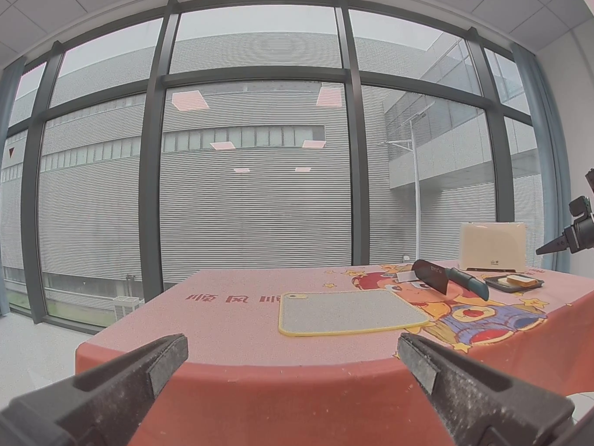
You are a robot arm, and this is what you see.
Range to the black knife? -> 47.7 centimeters
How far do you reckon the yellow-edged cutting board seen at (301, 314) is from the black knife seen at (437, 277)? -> 34.4 centimeters
